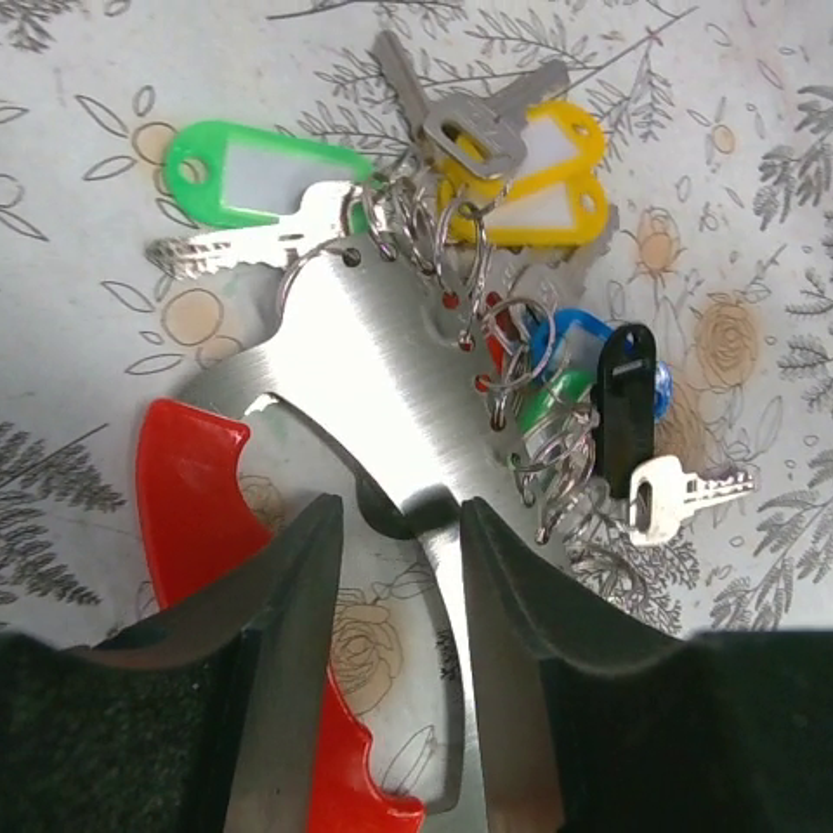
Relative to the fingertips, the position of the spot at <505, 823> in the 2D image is lower.
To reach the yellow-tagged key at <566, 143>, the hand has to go right.
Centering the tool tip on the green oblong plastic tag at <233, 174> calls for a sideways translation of 0.035 m to the left.
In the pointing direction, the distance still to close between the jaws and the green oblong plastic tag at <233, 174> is 0.052 m.
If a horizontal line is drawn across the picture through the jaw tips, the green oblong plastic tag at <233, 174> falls above it.
